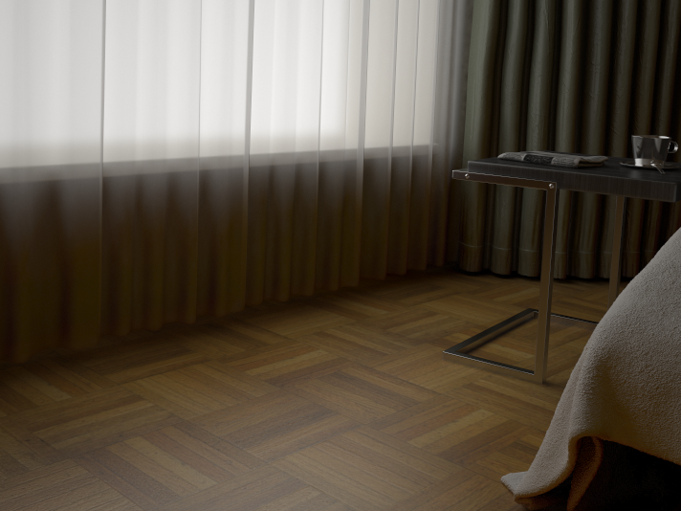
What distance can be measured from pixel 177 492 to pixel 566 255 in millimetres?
1918

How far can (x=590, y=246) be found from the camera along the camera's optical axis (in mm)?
3034

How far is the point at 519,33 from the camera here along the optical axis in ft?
9.49

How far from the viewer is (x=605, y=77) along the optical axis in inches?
115

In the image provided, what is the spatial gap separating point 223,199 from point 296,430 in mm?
780

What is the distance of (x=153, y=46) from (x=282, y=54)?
1.45 feet

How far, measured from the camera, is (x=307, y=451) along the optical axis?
66.0 inches

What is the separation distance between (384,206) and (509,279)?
23.7 inches

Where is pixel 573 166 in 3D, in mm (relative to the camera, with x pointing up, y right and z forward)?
(215, 563, 2014)

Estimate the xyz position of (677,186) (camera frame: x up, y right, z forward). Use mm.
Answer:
(151, 739, 1823)

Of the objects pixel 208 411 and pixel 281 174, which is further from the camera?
pixel 281 174

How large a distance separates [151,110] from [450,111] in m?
1.21

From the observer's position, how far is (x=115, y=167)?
6.91 ft

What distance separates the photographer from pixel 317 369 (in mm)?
2112

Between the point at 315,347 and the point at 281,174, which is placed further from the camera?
the point at 281,174

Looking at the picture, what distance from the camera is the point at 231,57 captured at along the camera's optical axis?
88.3 inches

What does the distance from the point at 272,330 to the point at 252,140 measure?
542mm

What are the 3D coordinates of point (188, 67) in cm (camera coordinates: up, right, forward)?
(49, -39, 217)

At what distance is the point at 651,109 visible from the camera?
2.98 metres

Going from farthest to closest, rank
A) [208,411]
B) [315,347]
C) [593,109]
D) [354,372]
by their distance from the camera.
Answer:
[593,109] → [315,347] → [354,372] → [208,411]

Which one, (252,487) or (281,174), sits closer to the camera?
(252,487)

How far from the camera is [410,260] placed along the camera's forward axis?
3.01 metres

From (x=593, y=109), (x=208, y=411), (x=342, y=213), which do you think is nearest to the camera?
(x=208, y=411)
